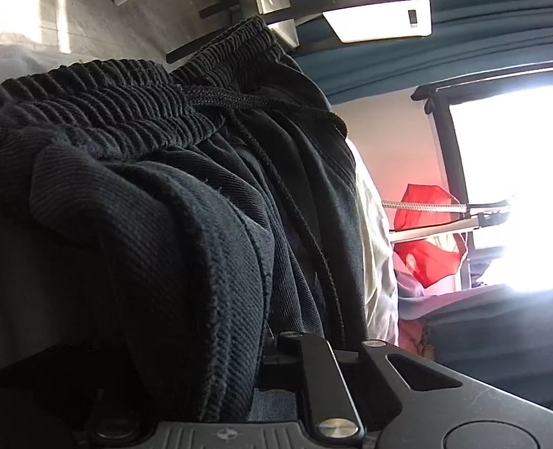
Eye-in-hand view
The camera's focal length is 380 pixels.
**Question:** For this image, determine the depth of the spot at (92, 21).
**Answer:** The z-distance from the camera to the spot at (92, 21) is 97cm.

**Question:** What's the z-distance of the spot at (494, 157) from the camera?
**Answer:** The camera depth at the spot at (494, 157) is 168cm.

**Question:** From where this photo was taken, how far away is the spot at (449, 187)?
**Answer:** The distance between the lens and the spot at (449, 187) is 167cm.

